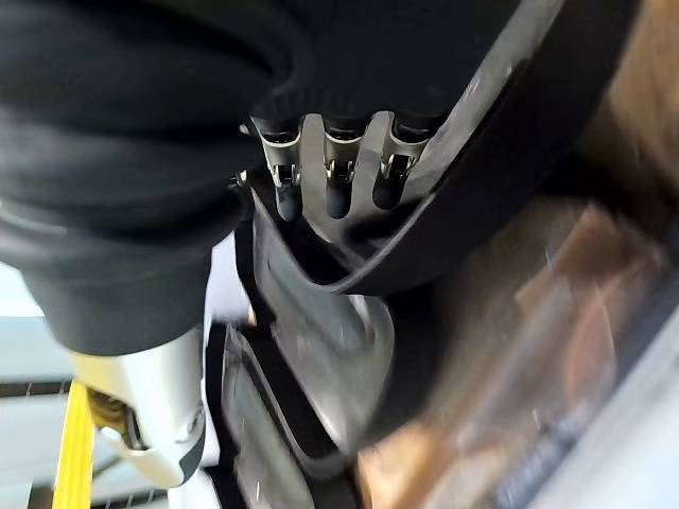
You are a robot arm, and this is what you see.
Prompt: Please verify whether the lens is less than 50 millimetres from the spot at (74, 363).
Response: no

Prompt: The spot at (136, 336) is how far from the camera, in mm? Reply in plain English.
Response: The depth is 77 millimetres.

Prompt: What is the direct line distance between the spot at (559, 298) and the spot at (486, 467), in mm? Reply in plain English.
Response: Close to 74 millimetres.

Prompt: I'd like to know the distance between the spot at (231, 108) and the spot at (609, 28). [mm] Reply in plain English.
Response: About 96 millimetres.

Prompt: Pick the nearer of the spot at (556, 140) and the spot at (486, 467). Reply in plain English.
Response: Looks like the spot at (556, 140).

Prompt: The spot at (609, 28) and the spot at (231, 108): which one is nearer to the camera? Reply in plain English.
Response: the spot at (231, 108)

